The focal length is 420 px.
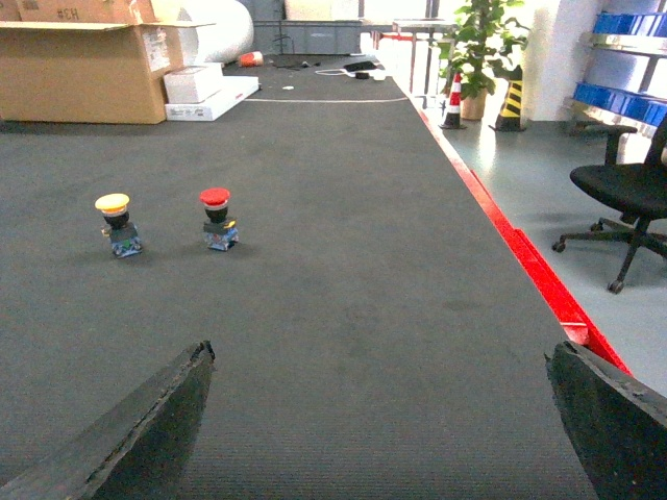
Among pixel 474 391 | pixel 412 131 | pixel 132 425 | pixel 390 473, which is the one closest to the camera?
pixel 132 425

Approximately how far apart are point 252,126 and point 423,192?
1.982 feet

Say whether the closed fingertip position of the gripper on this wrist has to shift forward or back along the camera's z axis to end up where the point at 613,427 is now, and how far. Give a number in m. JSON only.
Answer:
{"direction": "back", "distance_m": 0.022}

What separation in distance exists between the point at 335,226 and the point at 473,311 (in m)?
0.261

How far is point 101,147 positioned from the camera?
986 mm

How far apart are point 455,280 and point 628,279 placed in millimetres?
1858

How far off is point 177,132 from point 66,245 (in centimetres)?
60.5

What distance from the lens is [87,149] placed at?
3.208ft

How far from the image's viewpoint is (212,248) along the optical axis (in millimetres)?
573

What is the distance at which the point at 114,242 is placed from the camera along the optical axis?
21.18 inches

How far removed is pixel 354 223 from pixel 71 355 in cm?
40.8

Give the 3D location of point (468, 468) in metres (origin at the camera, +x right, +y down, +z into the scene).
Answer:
(0.097, 0.159, 0.316)

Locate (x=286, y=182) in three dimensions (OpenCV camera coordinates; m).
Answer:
(-0.104, -0.145, 0.806)

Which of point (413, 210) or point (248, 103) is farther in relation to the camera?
point (248, 103)

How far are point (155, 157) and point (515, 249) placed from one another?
767mm

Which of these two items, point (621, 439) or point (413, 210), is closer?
point (621, 439)

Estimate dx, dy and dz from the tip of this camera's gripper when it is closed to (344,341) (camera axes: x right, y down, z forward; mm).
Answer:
(-5, 60, 320)

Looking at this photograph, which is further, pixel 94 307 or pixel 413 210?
pixel 413 210

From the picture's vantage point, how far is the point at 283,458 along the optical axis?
1.042ft

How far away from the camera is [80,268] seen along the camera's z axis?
530 millimetres

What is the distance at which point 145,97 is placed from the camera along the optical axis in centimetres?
112.8

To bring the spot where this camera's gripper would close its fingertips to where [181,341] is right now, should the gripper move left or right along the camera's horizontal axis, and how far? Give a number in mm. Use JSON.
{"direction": "left", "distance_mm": 167}

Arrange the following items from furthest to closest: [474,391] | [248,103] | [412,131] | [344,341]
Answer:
[248,103]
[412,131]
[344,341]
[474,391]

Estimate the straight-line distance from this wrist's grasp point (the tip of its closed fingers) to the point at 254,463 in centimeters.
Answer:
26.2

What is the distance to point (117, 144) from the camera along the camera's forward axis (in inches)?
39.82

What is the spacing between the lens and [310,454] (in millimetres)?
322

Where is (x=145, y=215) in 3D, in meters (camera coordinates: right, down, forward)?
(-0.311, -0.069, 0.669)
